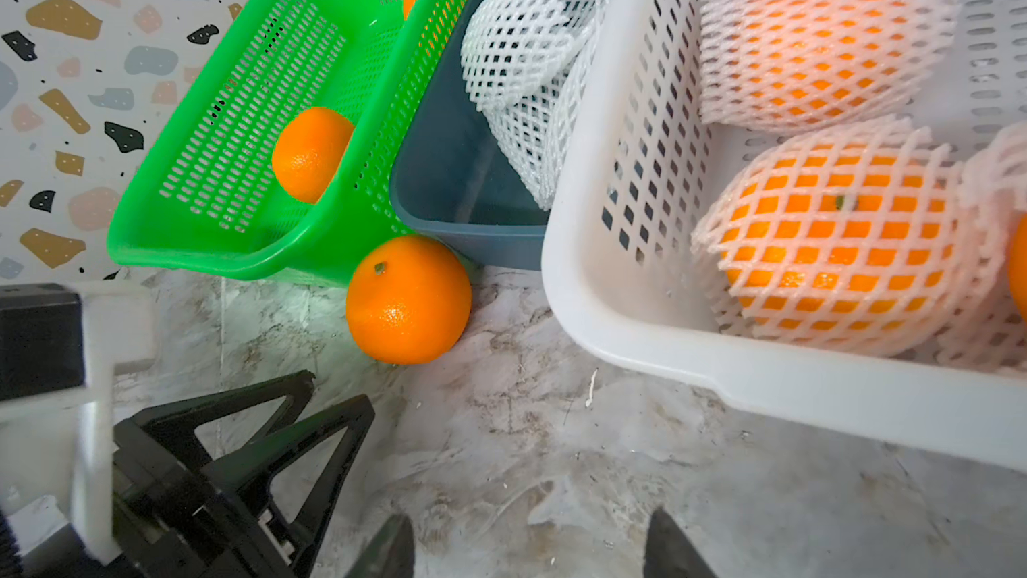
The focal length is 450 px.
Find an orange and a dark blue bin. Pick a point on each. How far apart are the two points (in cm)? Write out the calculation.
Orange: pixel (409, 288), depth: about 25.1 cm
Dark blue bin: pixel (459, 195), depth: about 32.2 cm
Difference in the image plane: about 6.2 cm
Depth difference = 32.2 - 25.1 = 7.1 cm
Distance = sqrt(difference in the image plane^2 + depth difference^2) = sqrt(6.2^2 + 7.1^2) = 9.4 cm
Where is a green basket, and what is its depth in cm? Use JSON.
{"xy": [319, 43], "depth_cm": 48.3}
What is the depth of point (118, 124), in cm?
58.0
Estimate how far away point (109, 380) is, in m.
0.155
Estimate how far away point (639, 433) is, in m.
0.219
